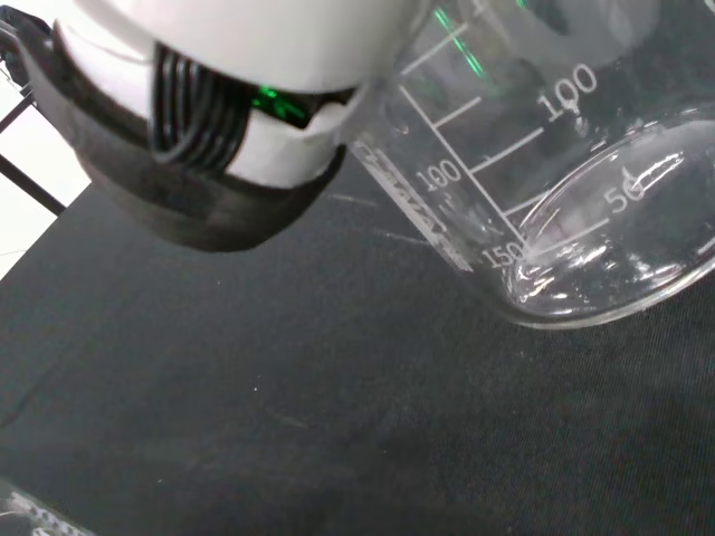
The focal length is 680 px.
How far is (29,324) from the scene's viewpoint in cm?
45.4

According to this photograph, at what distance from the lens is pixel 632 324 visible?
175mm

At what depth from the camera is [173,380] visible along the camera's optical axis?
291 millimetres

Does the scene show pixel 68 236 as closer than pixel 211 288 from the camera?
No

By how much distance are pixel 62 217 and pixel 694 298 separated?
0.574m

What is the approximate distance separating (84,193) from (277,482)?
1.655ft

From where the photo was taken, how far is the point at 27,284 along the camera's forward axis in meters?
0.529

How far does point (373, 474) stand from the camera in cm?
18.9

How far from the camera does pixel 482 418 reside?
18.1cm

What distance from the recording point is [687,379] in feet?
0.510

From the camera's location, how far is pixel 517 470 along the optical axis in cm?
16.4

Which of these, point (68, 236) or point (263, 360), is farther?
point (68, 236)

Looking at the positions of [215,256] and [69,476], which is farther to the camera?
[215,256]

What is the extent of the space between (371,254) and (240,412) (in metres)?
0.079

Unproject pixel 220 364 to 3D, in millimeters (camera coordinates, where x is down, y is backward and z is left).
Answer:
(39, -277, 57)

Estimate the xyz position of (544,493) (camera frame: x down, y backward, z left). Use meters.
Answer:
(0.051, -0.155, -0.041)
